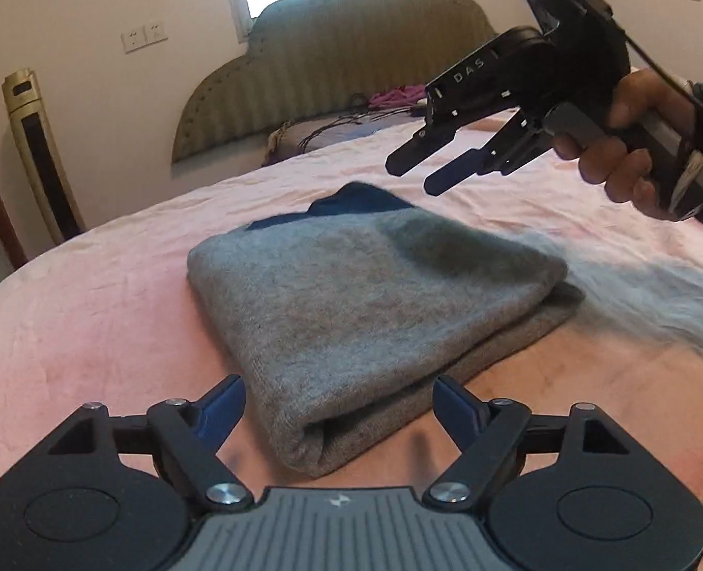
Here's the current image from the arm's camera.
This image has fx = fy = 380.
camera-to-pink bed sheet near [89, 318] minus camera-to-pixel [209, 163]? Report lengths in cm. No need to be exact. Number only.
-104
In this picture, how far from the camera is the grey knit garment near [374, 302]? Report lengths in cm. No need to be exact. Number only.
22
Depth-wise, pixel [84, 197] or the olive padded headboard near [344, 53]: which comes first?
pixel [84, 197]
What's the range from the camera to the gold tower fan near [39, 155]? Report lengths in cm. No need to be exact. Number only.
83
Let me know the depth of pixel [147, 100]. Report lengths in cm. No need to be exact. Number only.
112
